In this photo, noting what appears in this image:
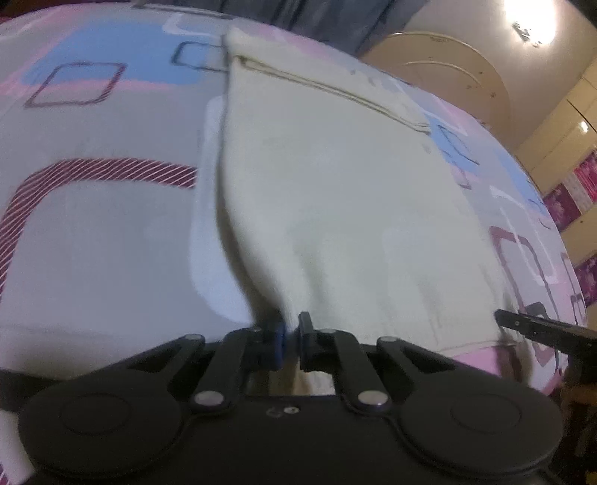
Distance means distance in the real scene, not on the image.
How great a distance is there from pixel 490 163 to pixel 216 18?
69.7cm

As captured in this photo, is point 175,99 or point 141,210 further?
point 175,99

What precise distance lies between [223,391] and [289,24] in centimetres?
156.7

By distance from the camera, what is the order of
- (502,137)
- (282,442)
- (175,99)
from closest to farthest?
1. (282,442)
2. (175,99)
3. (502,137)

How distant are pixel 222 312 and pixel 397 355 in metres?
0.10

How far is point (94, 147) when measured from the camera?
15.7cm

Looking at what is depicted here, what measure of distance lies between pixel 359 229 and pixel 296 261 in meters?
0.07

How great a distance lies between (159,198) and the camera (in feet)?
0.54

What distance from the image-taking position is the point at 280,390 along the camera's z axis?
0.13 metres

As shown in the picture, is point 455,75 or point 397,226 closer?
point 397,226

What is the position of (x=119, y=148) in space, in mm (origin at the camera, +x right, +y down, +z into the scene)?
(-129, -76, 167)

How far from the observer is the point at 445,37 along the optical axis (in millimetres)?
1141

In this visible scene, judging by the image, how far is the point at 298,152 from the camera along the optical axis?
23.9cm

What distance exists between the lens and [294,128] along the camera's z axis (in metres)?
0.25

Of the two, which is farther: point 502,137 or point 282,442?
point 502,137

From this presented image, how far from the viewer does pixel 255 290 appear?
163mm

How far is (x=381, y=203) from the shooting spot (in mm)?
256

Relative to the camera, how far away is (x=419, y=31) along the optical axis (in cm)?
114.0

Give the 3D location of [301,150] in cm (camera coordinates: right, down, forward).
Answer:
(0.8, -9.1, 24.1)

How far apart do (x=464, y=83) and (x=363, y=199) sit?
2003mm

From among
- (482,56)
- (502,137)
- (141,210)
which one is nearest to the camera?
(141,210)

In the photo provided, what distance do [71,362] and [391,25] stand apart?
1.71 meters

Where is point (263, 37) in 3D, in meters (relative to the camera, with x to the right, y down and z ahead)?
(-0.056, -0.413, 0.417)
